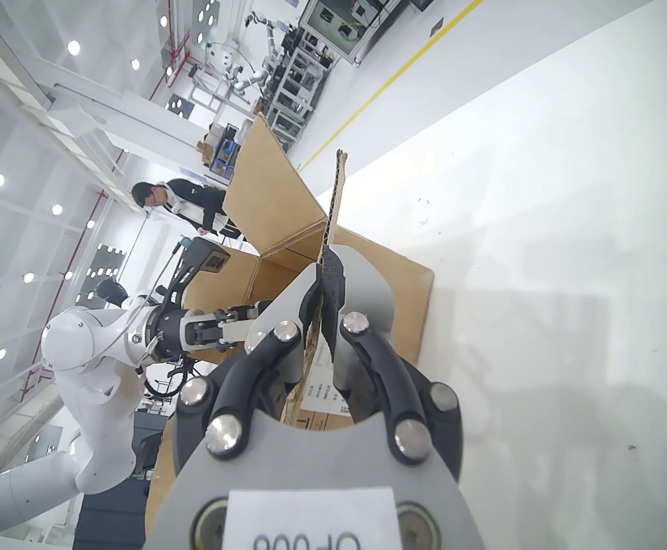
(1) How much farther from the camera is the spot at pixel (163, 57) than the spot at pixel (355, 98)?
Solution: Around 318.4 centimetres
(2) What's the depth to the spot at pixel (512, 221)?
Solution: Around 24.5 centimetres
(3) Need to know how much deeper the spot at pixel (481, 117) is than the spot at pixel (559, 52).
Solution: Around 8.0 centimetres
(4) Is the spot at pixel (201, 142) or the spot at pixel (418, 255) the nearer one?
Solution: The spot at pixel (418, 255)
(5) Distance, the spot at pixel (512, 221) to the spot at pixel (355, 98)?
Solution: Around 313.7 centimetres
